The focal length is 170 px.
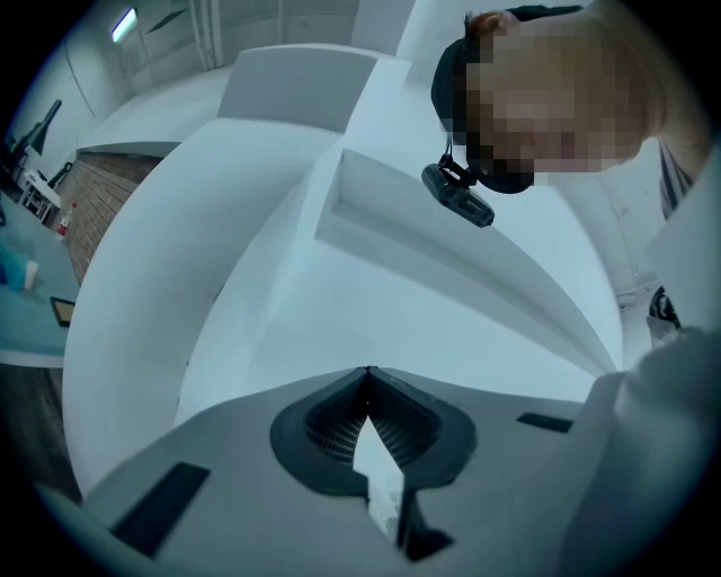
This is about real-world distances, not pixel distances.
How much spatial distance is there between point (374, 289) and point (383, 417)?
0.275 m

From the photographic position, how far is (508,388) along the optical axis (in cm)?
35.8

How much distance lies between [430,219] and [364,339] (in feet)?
1.098

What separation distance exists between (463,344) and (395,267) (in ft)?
0.811

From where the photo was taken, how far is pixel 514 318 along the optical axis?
0.426 metres

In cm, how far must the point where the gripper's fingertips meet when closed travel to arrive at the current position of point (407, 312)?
25.6

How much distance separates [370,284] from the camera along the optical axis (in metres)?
0.349

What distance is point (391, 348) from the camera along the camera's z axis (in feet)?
1.071

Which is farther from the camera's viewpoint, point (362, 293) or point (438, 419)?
point (362, 293)

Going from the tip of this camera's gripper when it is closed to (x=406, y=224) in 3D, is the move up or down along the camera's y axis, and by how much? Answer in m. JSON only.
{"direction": "up", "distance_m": 0.211}

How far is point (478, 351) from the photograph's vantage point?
36.7cm

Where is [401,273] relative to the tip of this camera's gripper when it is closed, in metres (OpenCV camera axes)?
(0.080, -0.083, 0.261)

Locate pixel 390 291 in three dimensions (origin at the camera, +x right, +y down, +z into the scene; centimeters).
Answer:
(5.9, 1.0, 35.5)

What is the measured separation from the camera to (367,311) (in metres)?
0.334

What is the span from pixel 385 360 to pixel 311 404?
0.917 feet

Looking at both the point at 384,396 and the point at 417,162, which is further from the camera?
the point at 417,162

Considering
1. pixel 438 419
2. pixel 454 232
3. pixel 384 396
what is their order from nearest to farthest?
pixel 438 419
pixel 384 396
pixel 454 232

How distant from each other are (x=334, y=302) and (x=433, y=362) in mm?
247

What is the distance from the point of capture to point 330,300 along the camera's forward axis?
1.063 ft

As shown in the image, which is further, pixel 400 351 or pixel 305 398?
pixel 400 351

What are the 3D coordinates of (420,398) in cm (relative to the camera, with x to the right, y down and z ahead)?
(2.5, 4.9, 6.4)

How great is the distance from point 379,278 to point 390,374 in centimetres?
27.6

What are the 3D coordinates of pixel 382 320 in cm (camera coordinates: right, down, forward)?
(4.1, 6.8, 33.6)

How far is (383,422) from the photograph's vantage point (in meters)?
0.084

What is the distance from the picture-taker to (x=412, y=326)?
347mm

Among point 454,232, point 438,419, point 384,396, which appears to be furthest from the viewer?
point 454,232

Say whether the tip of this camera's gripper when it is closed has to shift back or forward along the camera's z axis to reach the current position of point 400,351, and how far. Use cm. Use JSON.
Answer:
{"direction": "forward", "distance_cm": 21.9}
